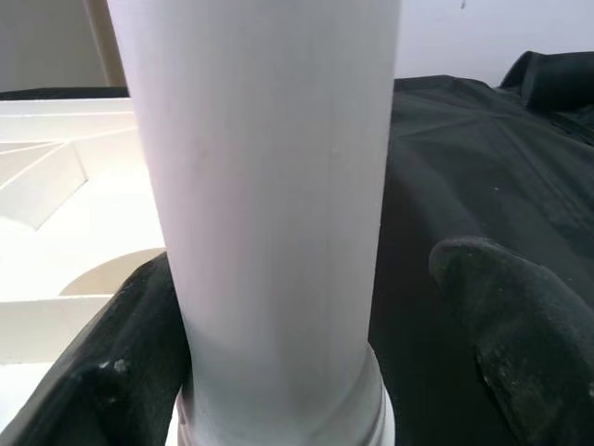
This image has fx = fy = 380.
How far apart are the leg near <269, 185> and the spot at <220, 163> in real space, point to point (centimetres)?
roughly 0.8 cm

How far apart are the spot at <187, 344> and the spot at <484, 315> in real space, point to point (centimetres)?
roughly 5.9 cm

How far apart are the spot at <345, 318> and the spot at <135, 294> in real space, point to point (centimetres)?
roughly 3.7 cm

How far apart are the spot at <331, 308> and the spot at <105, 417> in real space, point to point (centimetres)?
roughly 3.8 cm

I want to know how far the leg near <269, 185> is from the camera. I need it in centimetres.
roughly 5.2 cm

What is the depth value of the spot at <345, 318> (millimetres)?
roughly 64 mm

